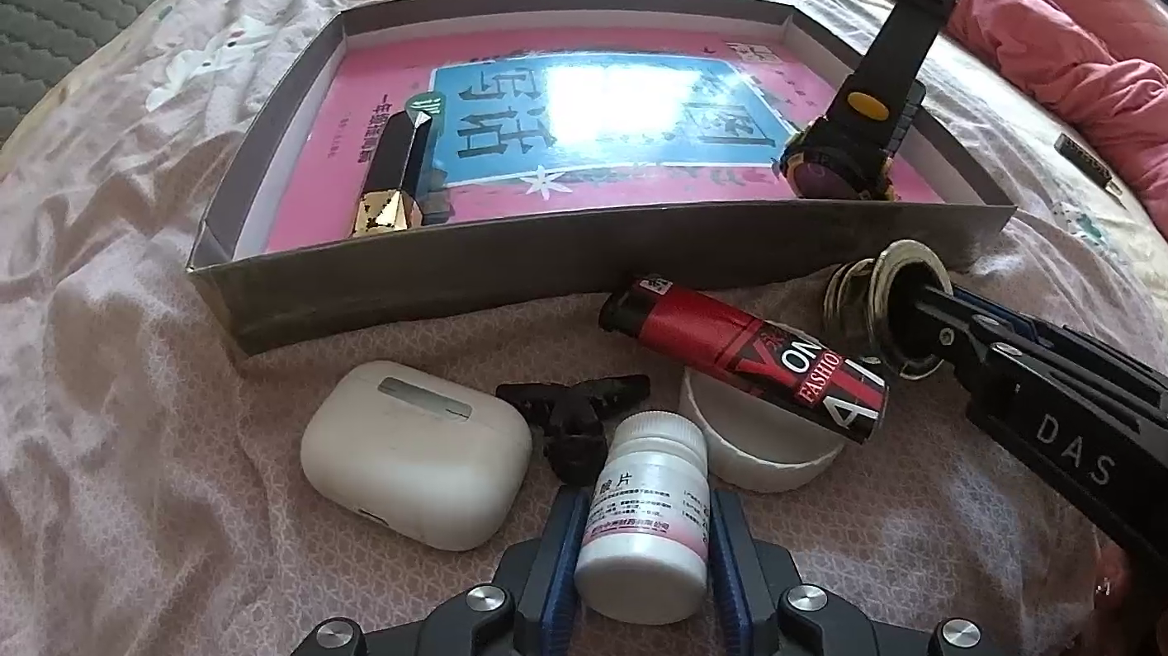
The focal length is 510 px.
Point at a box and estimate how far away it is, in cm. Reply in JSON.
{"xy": [509, 261], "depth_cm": 12.9}
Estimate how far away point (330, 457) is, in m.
0.10
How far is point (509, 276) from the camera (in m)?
0.13
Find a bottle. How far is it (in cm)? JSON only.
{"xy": [649, 512], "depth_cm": 9.7}
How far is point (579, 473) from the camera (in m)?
0.13
